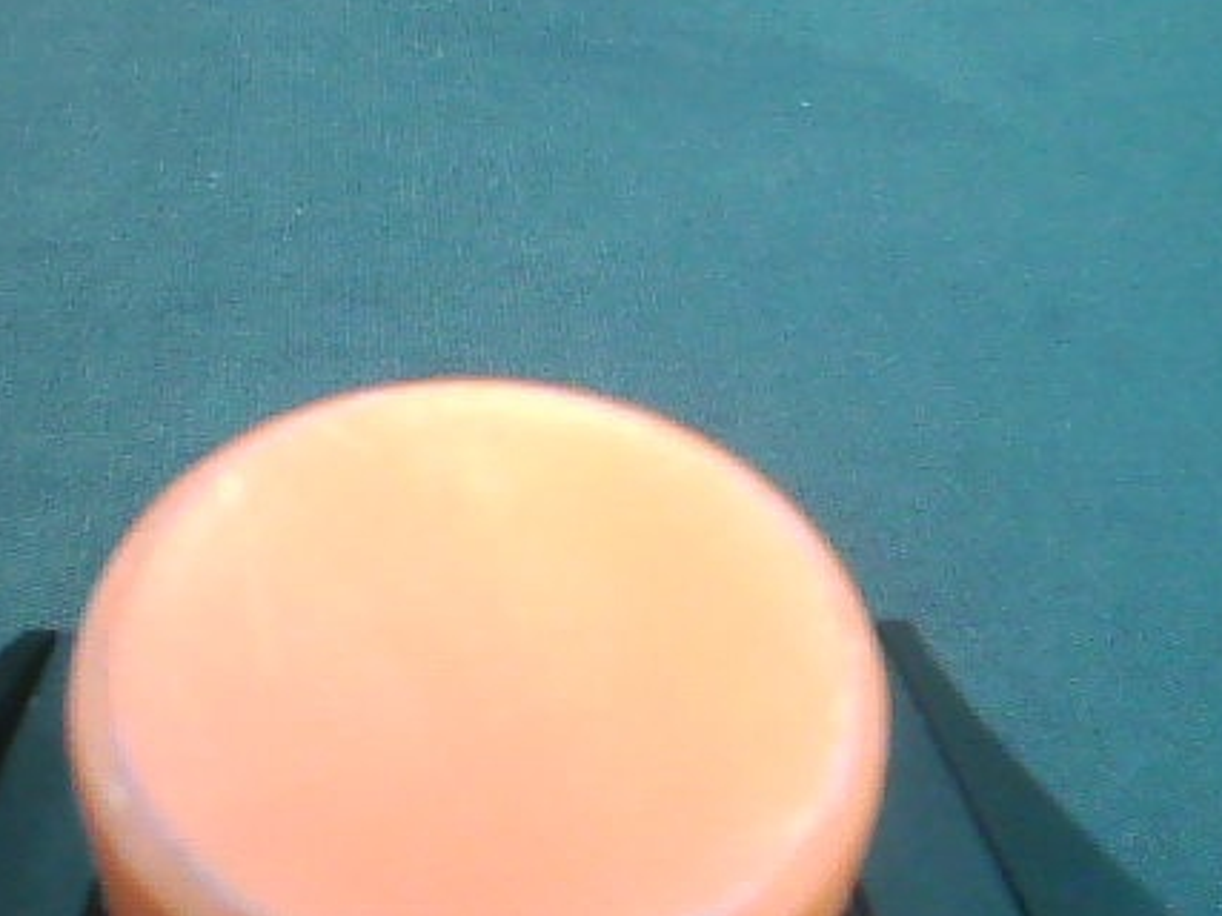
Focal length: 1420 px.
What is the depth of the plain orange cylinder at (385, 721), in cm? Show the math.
Actual size ≈ 4.4 cm
Edges: (70, 721), (885, 721)
Size in the image = 885 - 70 = 815 px
Distance = focal length * actual size / size in the image = 1420 * 4.4 / 815 = 7.7 cm
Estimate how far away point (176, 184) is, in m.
0.530
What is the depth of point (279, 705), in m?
0.076
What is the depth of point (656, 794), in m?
0.073
